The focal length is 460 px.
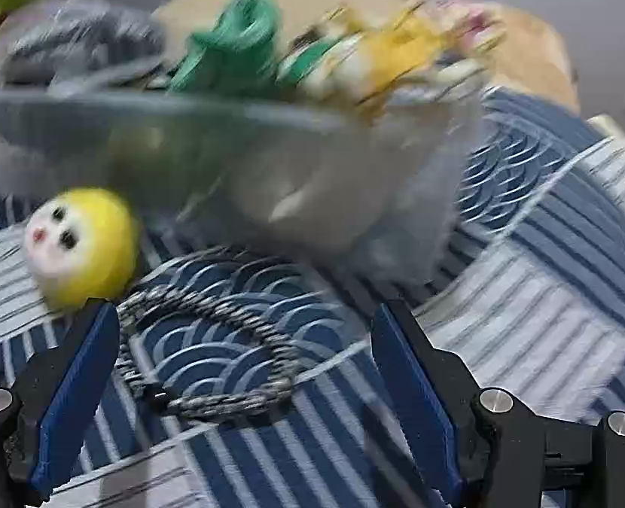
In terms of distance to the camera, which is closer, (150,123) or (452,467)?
(452,467)

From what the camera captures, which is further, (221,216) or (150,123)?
(221,216)

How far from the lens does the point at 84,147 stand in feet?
0.544

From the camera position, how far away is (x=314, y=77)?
0.132 metres

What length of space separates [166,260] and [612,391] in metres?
0.181

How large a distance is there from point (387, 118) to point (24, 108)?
142 mm

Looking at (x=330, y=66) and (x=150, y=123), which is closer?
(x=330, y=66)

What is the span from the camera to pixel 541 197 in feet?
0.628

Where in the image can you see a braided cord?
(210, 358)

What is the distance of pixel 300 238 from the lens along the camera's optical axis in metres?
0.176

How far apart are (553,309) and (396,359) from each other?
9.2 centimetres

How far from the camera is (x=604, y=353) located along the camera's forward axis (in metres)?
0.142

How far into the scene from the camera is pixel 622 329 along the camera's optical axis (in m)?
0.146

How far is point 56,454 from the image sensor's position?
0.068 meters

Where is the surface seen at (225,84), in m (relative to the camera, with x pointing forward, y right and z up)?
(0.135, -0.026, 0.052)

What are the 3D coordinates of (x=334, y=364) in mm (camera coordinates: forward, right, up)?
(157, 8, -38)

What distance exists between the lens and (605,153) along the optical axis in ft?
0.715
